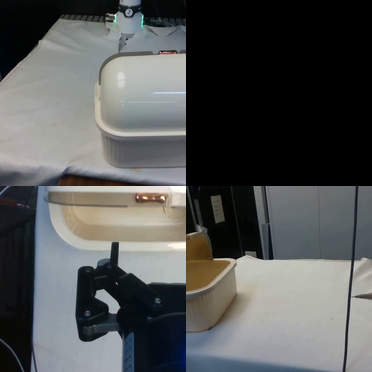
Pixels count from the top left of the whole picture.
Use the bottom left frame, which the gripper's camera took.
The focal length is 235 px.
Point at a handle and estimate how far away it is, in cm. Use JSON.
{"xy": [150, 198], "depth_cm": 33.1}
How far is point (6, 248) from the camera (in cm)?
135.3
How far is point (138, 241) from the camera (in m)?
0.508
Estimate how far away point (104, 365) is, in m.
0.806
